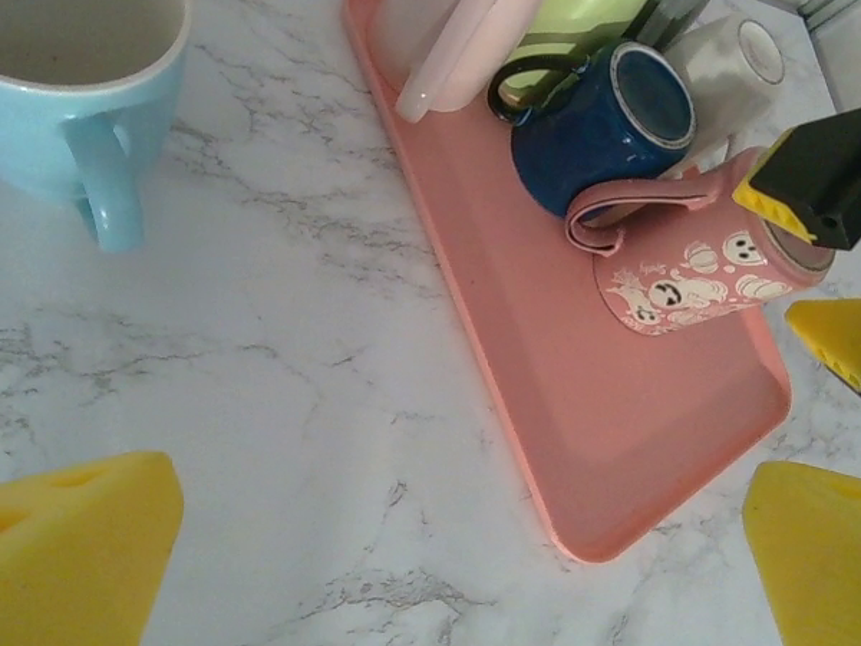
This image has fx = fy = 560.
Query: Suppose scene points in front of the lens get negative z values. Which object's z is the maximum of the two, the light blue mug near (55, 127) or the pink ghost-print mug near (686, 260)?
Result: the light blue mug
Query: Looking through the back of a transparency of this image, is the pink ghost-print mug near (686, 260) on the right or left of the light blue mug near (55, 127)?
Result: left
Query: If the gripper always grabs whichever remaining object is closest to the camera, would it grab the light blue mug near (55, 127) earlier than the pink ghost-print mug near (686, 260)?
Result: yes
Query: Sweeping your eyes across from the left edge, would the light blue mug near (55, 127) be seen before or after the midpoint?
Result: before
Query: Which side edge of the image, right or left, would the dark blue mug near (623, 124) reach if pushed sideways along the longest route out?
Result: left
